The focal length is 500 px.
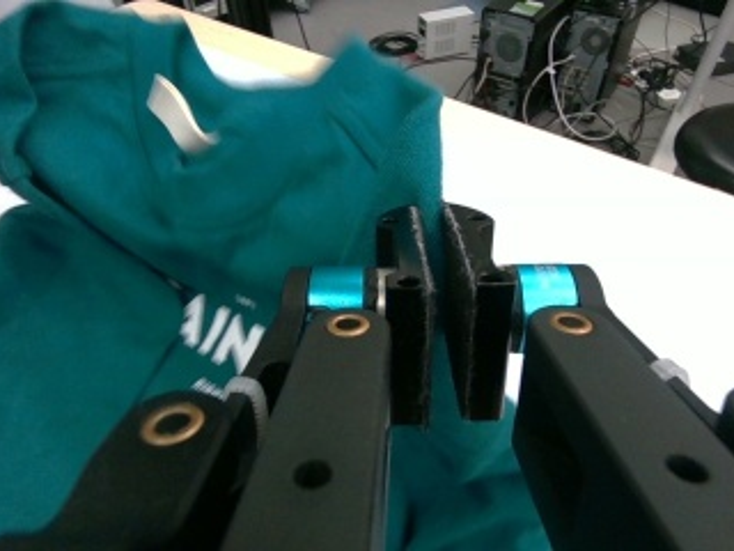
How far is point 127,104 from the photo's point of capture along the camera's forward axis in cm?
20.0

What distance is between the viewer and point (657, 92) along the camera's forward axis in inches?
64.32

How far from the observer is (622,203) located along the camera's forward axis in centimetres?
32.4

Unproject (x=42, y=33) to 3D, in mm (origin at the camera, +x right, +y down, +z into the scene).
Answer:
(-128, -96, 201)

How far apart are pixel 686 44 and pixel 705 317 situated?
2103mm

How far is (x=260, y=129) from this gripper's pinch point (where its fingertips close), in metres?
0.102

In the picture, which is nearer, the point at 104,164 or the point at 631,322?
the point at 104,164

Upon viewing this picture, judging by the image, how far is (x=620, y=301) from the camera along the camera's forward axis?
0.268 meters

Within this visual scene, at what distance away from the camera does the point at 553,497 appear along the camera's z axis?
0.070m

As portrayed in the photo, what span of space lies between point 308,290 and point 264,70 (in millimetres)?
429

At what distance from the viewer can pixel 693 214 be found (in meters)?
0.314

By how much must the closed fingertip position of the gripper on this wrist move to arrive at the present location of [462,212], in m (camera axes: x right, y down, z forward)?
(0.009, -0.021, 0.006)

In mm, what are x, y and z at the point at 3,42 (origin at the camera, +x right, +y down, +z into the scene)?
(-142, -91, 201)

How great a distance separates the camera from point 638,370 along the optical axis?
0.064 metres

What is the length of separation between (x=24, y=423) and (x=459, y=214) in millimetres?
226

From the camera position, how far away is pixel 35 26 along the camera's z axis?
200 mm

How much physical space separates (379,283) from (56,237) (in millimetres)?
270

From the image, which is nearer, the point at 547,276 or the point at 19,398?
the point at 547,276

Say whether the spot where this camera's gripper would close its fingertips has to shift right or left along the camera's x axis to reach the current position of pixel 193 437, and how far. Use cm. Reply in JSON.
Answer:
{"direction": "left", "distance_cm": 3.4}

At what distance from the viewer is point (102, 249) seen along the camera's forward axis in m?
0.286

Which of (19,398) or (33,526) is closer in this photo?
(33,526)

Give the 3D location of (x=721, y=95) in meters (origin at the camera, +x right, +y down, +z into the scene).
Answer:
(1.252, -0.637, 1.691)

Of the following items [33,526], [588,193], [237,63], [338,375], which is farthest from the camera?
[237,63]

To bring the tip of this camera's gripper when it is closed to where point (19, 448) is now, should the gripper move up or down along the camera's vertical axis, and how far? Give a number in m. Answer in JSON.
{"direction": "down", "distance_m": 0.070}

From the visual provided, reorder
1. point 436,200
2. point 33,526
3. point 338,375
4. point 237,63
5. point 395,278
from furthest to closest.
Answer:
point 237,63
point 33,526
point 436,200
point 395,278
point 338,375

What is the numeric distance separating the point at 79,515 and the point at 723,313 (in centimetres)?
30.5

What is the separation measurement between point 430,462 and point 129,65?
0.651 feet
